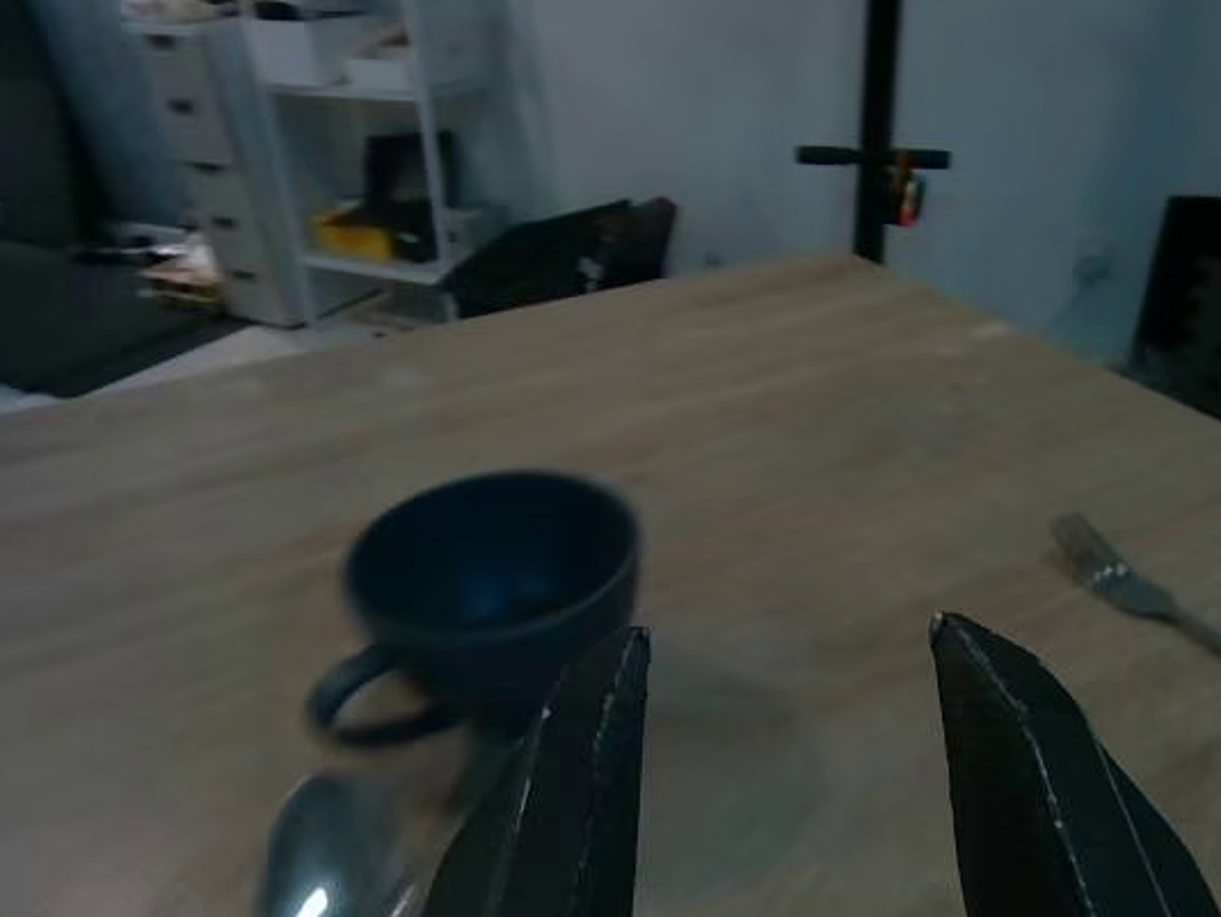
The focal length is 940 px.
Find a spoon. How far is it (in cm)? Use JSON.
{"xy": [337, 895], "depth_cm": 25.3}
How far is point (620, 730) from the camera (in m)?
0.087
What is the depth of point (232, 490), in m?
0.469
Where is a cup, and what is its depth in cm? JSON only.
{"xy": [490, 579], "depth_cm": 33.6}
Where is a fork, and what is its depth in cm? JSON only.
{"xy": [1105, 570], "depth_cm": 38.8}
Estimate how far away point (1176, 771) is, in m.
0.302
